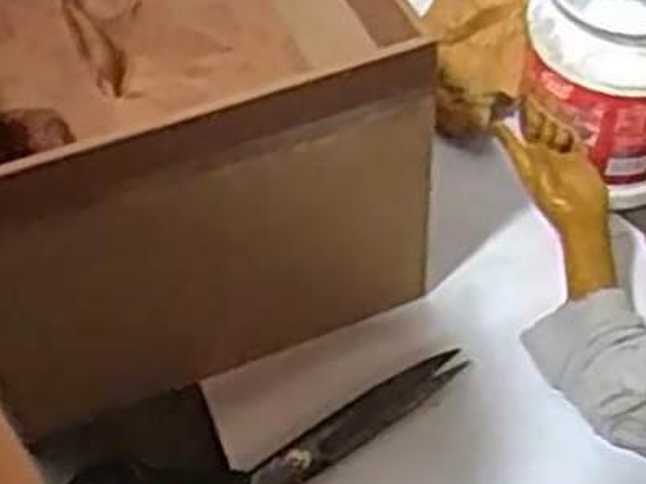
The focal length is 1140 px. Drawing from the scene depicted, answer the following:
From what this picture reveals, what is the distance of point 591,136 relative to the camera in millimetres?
669

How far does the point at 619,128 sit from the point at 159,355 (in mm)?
293

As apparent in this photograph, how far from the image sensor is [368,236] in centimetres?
61.0

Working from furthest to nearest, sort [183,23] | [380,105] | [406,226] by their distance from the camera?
[183,23]
[406,226]
[380,105]

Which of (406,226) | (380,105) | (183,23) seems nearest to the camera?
(380,105)

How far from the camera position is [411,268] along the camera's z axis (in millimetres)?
651

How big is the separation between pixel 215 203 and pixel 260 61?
20.5cm

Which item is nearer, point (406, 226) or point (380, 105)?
point (380, 105)

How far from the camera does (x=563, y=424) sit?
2.054ft

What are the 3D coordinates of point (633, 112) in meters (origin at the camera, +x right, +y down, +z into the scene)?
(0.178, -0.074, 0.649)

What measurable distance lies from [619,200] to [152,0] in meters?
0.332

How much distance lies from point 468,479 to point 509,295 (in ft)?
0.396

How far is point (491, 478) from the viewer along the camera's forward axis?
1.997 feet

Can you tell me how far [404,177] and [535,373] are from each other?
0.140 meters

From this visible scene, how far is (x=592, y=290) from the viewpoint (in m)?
0.620

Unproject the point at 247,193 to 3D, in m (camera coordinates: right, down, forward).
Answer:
(-0.035, -0.022, 0.546)

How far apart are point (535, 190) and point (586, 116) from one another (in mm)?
70

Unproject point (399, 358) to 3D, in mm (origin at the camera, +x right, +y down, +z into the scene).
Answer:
(44, 67, 655)

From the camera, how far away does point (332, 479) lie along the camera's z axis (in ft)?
1.977

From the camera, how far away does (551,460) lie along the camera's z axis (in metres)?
0.615

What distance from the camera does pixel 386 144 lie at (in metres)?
0.573
